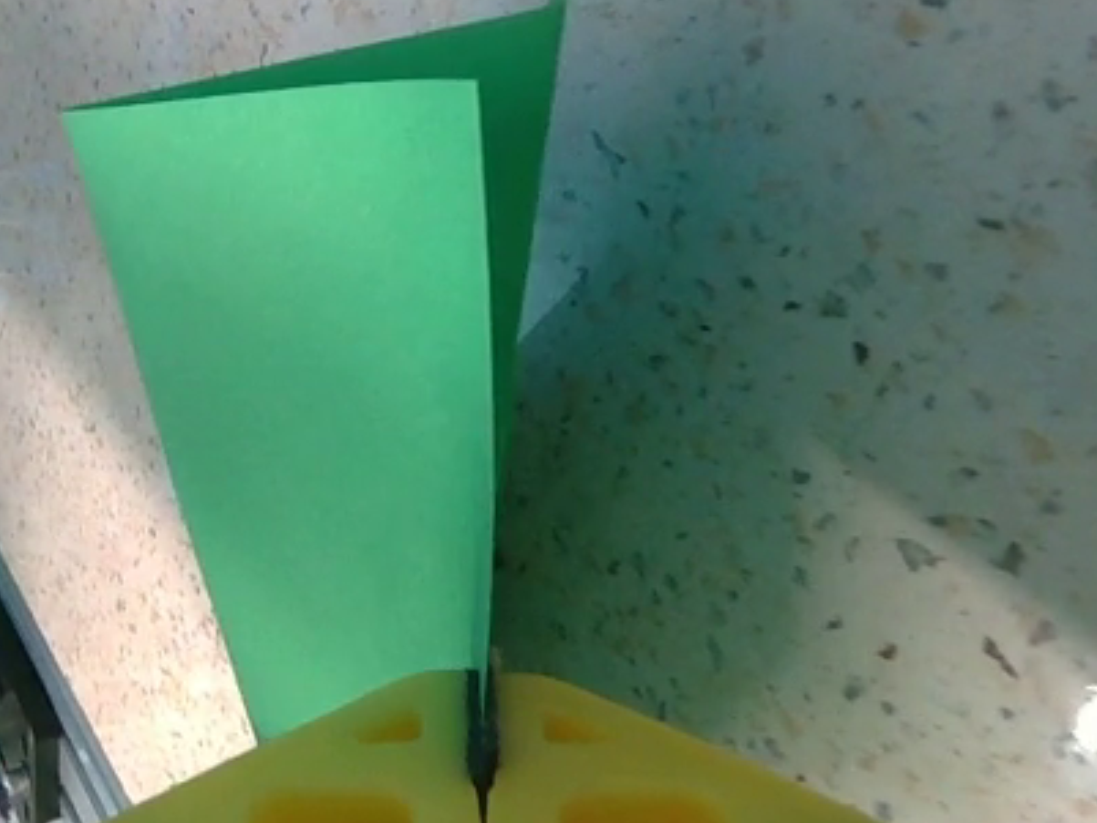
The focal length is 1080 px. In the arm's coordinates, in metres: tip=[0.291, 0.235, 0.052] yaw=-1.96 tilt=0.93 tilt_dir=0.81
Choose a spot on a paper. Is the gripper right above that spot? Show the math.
Paper: at (332, 378)
Where the gripper would land: (802, 595)
Error right in the image ~ -0.027 m
Error up in the image ~ 0.027 m
Image right, in the arm's axes = (cos(yaw), sin(yaw)) = (cos(-1.96), sin(-1.96)) = (-0.379, -0.925)
Image up, in the arm's axes = (-sin(yaw), cos(yaw)) = (0.925, -0.379)
Move = error right * image right + error up * image up = -0.027 * (-0.379, -0.925) + 0.027 * (0.925, -0.379) = (0.035, 0.015) m
Target = tip + move = (0.291, 0.235) + (0.035, 0.015) = (0.326, 0.250) m
Length of the move = sqrt(0.035**2 + 0.015**2) = 0.038 m
Lined up (within 0.02 m)? 0.038 >= 0.02, so no
